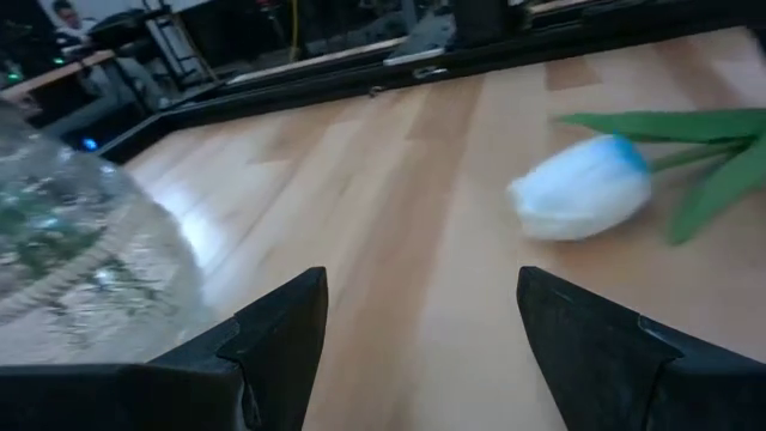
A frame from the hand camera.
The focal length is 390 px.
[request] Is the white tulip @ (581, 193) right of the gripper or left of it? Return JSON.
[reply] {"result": "right"}
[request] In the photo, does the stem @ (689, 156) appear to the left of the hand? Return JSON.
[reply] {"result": false}
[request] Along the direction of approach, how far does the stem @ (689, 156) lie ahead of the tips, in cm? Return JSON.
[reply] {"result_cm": 6.2}
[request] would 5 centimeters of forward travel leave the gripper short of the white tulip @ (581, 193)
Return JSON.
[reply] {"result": false}
